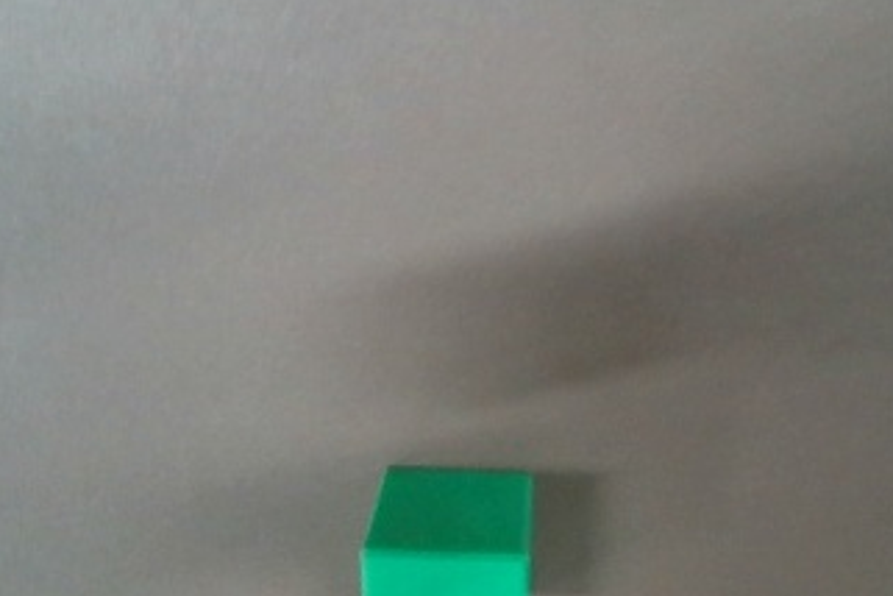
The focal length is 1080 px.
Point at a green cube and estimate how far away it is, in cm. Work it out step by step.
Pixel: (446, 547)
Opposite edges: (362, 576), (529, 580)
Apparent span = √((529 - 362)² + (580 - 576)²) = 167 px
True span ≈ 3.4 cm
Depth = focal length × true span / apparent span = 1080 × 3.4 / 167 = 22.0 cm
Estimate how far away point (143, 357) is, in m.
0.236
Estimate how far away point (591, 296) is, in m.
0.227
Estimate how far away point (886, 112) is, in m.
0.213
